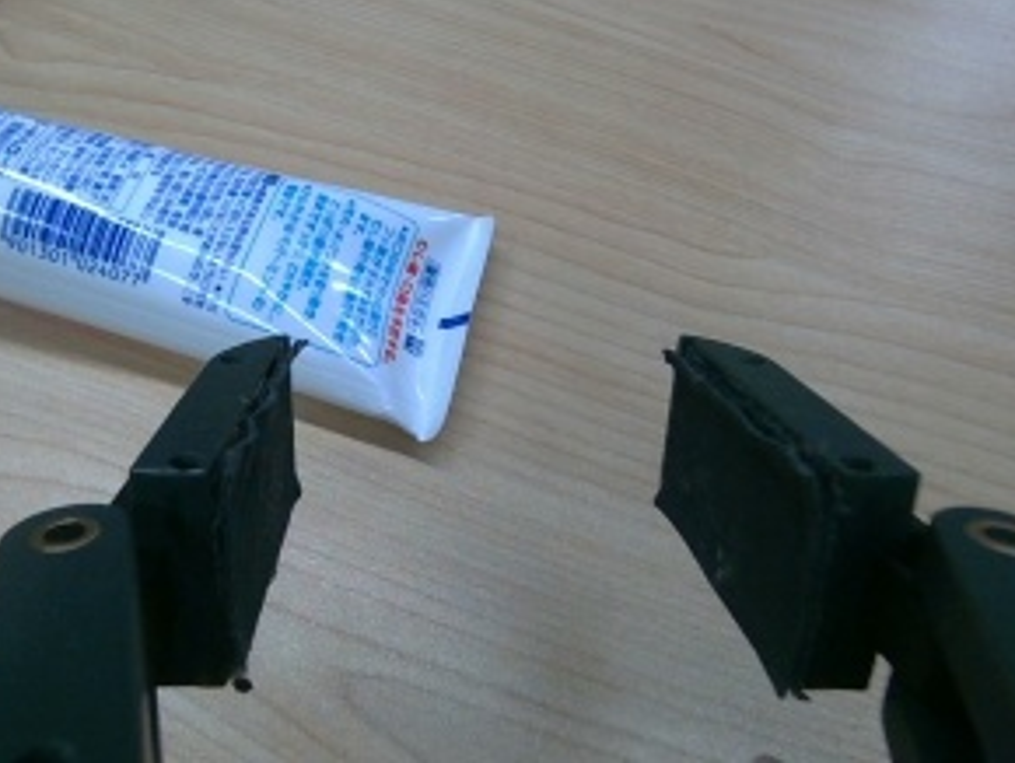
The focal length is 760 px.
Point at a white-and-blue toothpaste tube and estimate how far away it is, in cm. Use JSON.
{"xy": [113, 215], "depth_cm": 15.2}
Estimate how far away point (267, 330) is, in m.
0.151
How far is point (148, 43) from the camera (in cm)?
23.5
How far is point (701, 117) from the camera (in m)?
0.220
